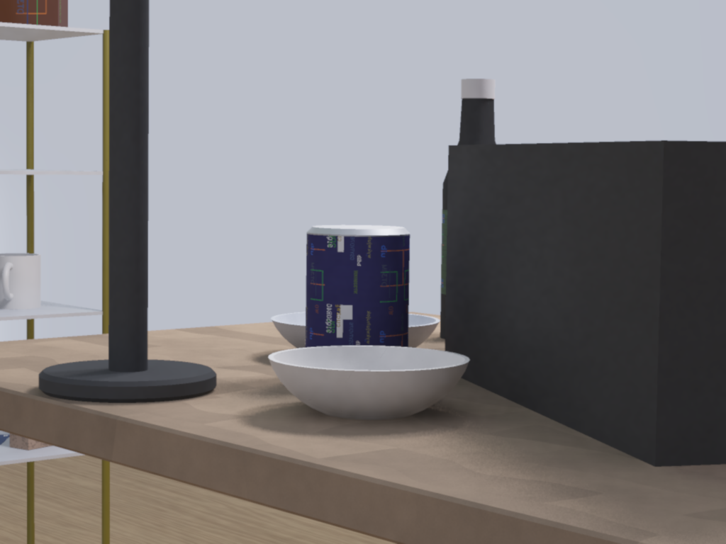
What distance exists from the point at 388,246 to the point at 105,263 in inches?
50.87

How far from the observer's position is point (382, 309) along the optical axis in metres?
1.094

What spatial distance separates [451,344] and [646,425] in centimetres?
35.1

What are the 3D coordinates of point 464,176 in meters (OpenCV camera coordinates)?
(0.073, -0.070, 1.136)

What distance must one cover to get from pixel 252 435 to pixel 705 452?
9.98 inches

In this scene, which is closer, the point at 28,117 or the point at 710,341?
the point at 710,341

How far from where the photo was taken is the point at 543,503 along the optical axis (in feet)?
2.383

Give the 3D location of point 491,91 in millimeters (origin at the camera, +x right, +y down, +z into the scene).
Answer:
(114, -160, 1383)

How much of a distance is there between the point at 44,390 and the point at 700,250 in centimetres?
45.0

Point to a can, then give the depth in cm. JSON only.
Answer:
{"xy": [357, 285], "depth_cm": 108.9}

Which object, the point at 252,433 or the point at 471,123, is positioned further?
the point at 471,123

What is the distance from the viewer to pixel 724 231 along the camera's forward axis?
0.818m

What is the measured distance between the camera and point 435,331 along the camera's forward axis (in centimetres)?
146.0

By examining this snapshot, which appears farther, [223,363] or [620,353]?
[223,363]

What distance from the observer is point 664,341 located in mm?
814

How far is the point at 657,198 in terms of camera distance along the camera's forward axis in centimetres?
81.4

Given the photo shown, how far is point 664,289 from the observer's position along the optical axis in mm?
812

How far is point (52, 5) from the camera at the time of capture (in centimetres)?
229.6
